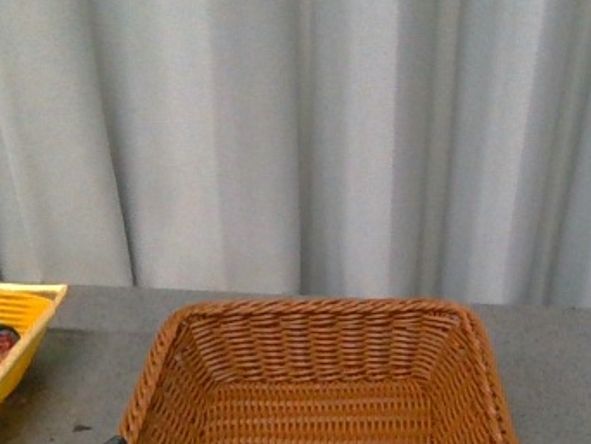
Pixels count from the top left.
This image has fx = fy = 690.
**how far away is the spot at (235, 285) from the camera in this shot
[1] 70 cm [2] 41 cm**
1

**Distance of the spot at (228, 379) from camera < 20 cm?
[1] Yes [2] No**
2

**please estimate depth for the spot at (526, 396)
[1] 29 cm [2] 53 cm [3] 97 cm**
2

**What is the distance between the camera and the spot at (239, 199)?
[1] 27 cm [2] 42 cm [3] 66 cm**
3

